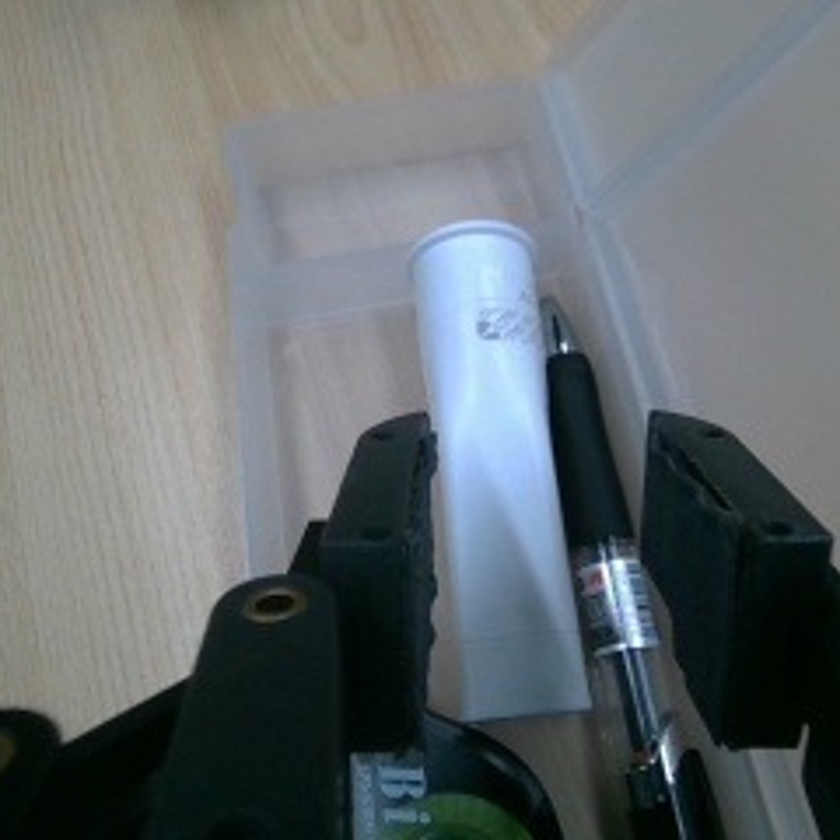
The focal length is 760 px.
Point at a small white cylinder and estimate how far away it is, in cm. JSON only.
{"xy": [519, 652], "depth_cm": 12.4}
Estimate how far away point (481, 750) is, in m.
0.117
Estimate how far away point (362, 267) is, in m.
0.173
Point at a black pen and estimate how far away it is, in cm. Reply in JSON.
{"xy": [603, 547], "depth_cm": 13.4}
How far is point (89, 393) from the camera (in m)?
0.161
